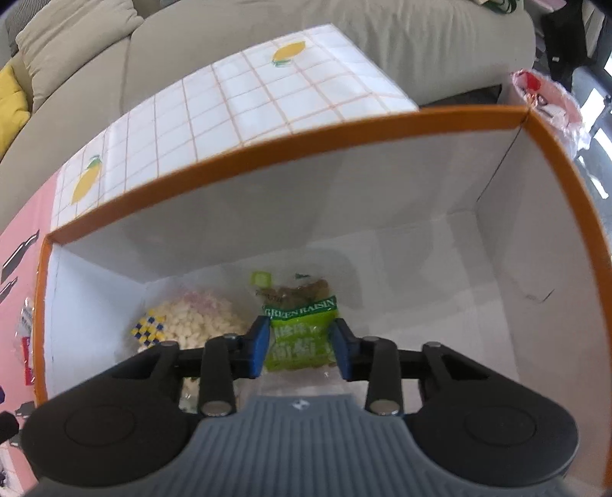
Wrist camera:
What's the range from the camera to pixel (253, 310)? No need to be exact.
About 8 in.
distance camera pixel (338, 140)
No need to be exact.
4 in, roughly.
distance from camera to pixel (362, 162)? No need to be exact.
It's 5 in away.
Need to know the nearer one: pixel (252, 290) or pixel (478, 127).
pixel (478, 127)
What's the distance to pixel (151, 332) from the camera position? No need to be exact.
The camera is 7 in from pixel (151, 332).
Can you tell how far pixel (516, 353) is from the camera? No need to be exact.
It's roughly 6 in from the lens.
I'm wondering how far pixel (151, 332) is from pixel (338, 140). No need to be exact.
~7 in
